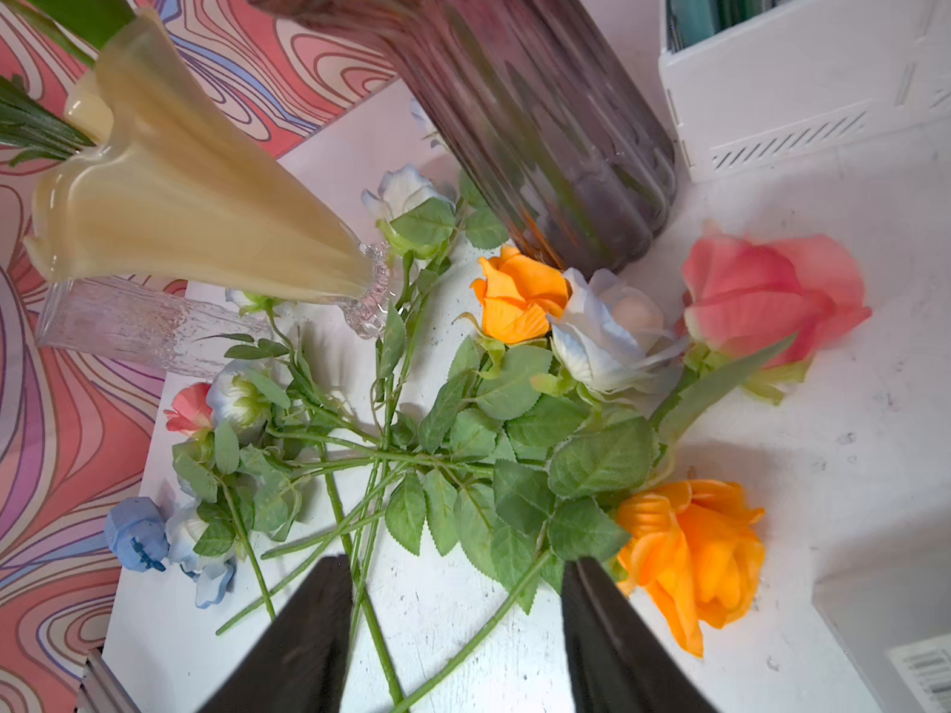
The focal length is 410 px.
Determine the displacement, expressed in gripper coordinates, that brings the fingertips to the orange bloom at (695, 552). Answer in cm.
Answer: Right by 9.2 cm; down by 5.4 cm; forward by 5.0 cm
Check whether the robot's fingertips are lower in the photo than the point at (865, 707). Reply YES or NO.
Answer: NO
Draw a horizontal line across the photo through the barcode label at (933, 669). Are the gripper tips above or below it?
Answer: Above
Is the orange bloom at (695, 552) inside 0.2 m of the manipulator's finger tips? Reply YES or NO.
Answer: YES
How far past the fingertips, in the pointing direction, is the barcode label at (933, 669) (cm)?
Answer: Roughly 1.7 cm
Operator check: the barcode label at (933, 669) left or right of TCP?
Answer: Right
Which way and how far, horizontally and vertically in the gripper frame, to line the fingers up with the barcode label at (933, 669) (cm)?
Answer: Right by 15.9 cm; down by 6.5 cm
